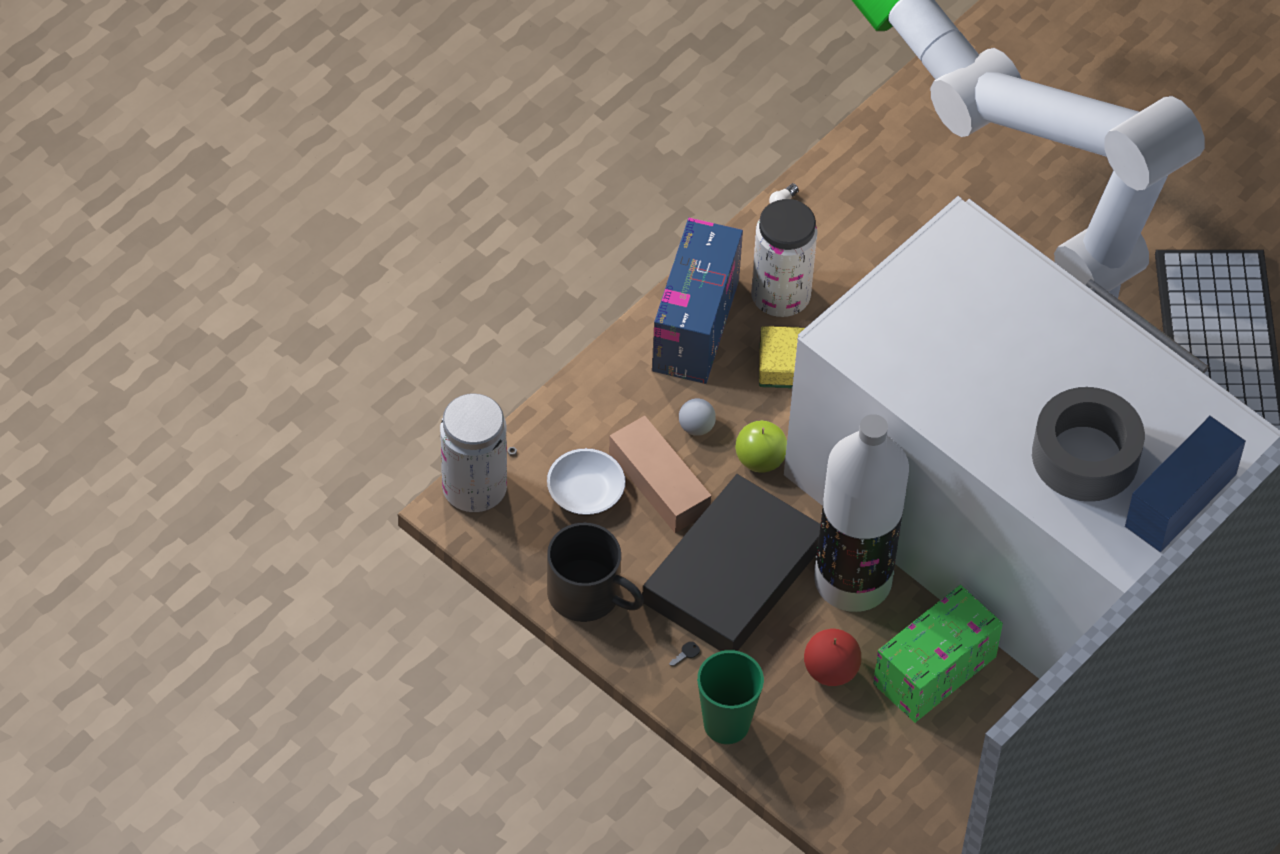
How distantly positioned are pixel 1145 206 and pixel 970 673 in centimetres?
55.1

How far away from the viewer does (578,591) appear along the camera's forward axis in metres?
4.35

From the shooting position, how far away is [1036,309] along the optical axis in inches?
170.07

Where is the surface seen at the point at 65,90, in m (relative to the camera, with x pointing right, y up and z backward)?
(-0.853, 0.499, -5.832)

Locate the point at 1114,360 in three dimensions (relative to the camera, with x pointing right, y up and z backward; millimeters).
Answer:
(517, 72, -4284)

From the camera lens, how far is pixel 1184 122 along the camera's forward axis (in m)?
4.21

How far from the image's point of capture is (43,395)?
5.53 m

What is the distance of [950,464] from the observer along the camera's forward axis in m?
4.22

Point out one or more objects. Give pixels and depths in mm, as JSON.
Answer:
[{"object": "cup", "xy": [729, 694], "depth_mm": 4328}, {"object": "box", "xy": [733, 565], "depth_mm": 4404}]

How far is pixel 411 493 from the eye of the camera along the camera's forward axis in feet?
17.89

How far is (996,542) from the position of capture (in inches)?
167.42

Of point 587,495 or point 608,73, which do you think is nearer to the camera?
point 587,495

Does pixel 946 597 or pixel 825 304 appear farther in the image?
pixel 825 304

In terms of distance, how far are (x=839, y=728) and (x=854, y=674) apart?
0.06 meters

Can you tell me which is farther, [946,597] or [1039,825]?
[946,597]

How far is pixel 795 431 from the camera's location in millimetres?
4430

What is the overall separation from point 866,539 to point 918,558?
135mm

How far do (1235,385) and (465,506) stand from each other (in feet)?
2.99
